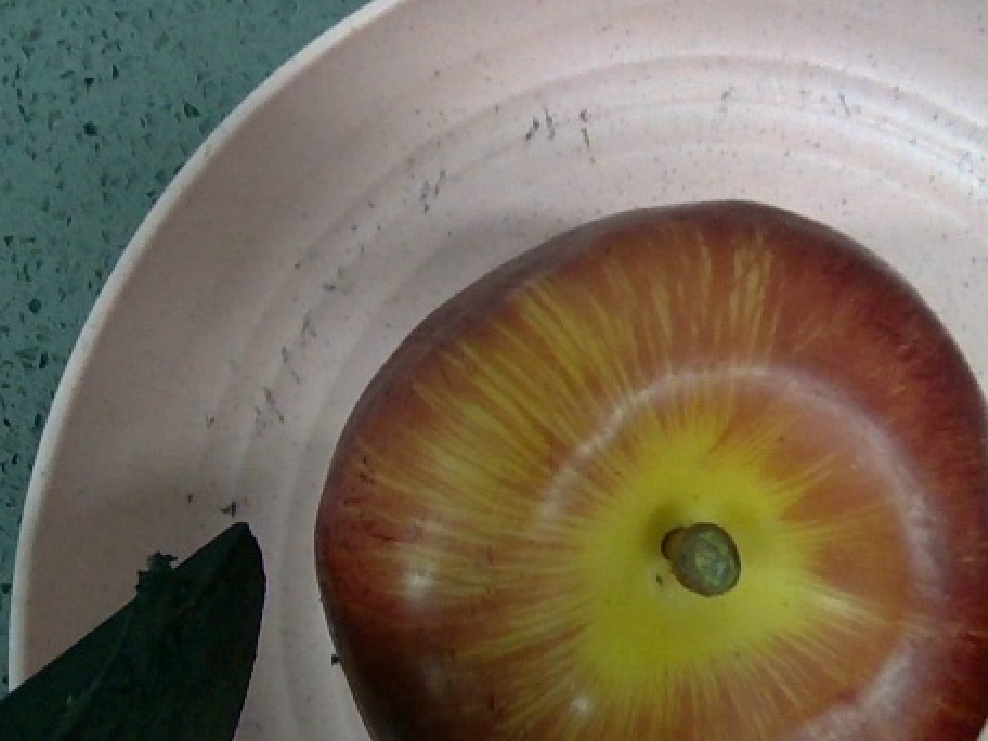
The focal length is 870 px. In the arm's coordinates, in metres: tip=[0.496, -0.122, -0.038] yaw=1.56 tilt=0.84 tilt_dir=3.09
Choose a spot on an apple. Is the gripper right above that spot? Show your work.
Apple: at (677, 560)
Going straight down, the gripper lands at: (621, 555)
Gap right in the picture ~ 0.002 m
Gap up in the picture ~ -0.003 m
Picture right, in the arm's axes = (cos(yaw), sin(yaw)) = (cos(1.56), sin(1.56)) = (0.011, 1.000)
Picture up, in the arm's axes = (-sin(yaw), cos(yaw)) = (-1.000, 0.011)
Move = gap right * picture right + gap up * picture up = 0.002 * (0.011, 1.000) + (-0.003) * (-1.000, 0.011) = (0.003, 0.002) m
Target = tip + move = (0.496, -0.122) + (0.003, 0.002) = (0.499, -0.120) m
Length of the move = sqrt(0.003**2 + 0.002**2) = 0.004 m
Lined up (within 0.02 m)? 0.004 < 0.02, so yes
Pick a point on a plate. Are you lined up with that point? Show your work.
Plate: at (495, 150)
Going straight down, the gripper lands at: (621, 555)
Gap right in the picture ~ -0.016 m
Gap up in the picture ~ 0.073 m
Picture right, in the arm's axes = (cos(yaw), sin(yaw)) = (cos(1.56), sin(1.56)) = (0.011, 1.000)
Picture up, in the arm's axes = (-sin(yaw), cos(yaw)) = (-1.000, 0.011)
Move = gap right * picture right + gap up * picture up = -0.016 * (0.011, 1.000) + 0.073 * (-1.000, 0.011) = (-0.073, -0.015) m
Target = tip + move = (0.496, -0.122) + (-0.073, -0.015) = (0.423, -0.137) m
Length of the move = sqrt((-0.073)**2 + (-0.015)**2) = 0.075 m
Lined up (within 0.02 m)? 0.075 >= 0.02, so no
